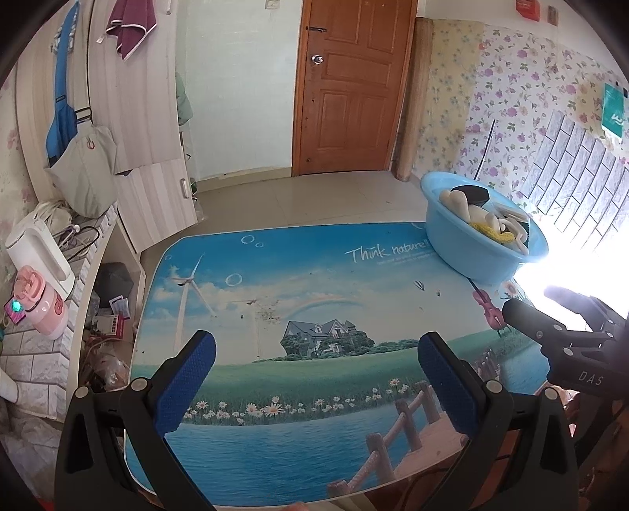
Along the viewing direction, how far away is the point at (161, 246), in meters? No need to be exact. 1.08 meters
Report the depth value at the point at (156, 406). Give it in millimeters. 54 millimeters
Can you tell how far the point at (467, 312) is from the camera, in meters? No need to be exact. 0.27 meters
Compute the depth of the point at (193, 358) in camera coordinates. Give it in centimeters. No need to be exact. 8 centimeters
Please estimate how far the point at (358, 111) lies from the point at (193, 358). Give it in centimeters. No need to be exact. 186 centimeters
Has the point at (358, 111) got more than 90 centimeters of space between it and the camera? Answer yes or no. Yes
